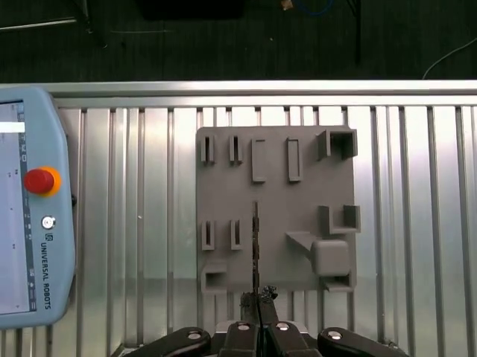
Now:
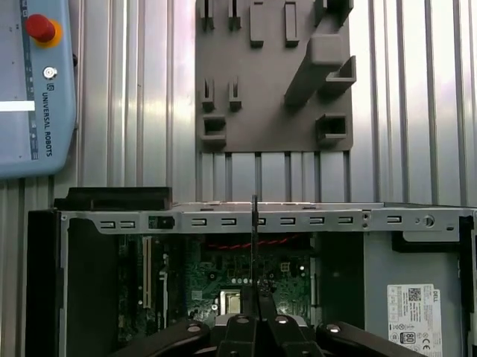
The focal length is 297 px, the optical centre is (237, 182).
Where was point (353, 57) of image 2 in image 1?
[357, 207]
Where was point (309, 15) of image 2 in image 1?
[312, 149]
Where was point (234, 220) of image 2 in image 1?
out of view
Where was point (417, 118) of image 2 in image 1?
[422, 253]
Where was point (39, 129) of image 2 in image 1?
[37, 280]
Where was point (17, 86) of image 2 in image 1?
[15, 233]
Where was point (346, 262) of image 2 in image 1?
out of view
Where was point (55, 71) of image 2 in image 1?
[54, 221]
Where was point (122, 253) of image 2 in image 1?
out of view
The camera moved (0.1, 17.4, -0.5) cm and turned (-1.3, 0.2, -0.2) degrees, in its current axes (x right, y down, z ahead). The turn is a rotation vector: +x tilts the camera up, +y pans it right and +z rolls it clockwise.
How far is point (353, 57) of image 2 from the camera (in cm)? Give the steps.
Same point in image 1: (357, 207)
Lens distortion: small
Without the rotation = (357, 207) rotated by (1.3, -0.2, 0.2) degrees = (356, 201)
Parallax in y = 201 - 57 = 144 px
Pixels from centre = 201 - 182 = 19 px
Depth = (focal length * move down - pixels from centre * move ahead) / parallax = (297 * 17.4 - 19 * (-0.5)) / 144 = (5167.8 - (-9.5)) / 144 = 5177.3 / 144 = 36.0 cm
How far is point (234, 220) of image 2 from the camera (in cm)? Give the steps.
Same point in image 1: out of view, so can't triangulate
Depth: about 22.0 cm
